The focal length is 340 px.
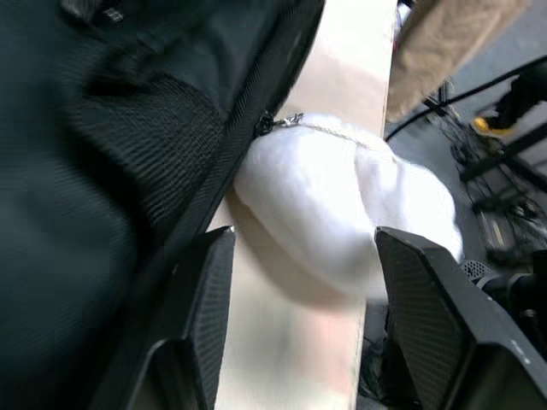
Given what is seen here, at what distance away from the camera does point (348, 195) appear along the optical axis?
107 millimetres

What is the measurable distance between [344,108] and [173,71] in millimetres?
109

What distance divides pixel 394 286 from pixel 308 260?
0.092ft

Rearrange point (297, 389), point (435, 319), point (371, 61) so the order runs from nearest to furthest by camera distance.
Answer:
point (435, 319), point (297, 389), point (371, 61)

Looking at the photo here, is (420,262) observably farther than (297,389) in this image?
No

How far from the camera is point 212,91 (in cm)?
10.7

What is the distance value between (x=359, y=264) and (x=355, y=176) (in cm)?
3.1

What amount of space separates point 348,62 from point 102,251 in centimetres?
18.1

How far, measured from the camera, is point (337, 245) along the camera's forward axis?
0.100 meters

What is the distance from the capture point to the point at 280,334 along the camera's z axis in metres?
0.108

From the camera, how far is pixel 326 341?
114 millimetres

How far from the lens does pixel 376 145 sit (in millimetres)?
129

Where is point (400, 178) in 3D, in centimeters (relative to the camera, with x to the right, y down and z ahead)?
(4.2, -0.9, 11.6)

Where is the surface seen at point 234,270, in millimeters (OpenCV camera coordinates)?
(-14, 22, 111)

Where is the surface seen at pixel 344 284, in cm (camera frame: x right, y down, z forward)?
(2.1, 2.5, 10.3)

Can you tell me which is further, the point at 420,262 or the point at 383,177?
the point at 383,177

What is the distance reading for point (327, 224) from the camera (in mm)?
101

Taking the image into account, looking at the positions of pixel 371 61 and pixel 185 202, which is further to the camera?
pixel 371 61

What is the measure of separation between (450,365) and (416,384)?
0.60 inches

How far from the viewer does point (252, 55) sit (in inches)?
4.85

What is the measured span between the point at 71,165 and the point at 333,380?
0.098 meters

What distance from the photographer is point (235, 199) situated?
0.116 meters

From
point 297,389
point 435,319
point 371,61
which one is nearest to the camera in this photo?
point 435,319
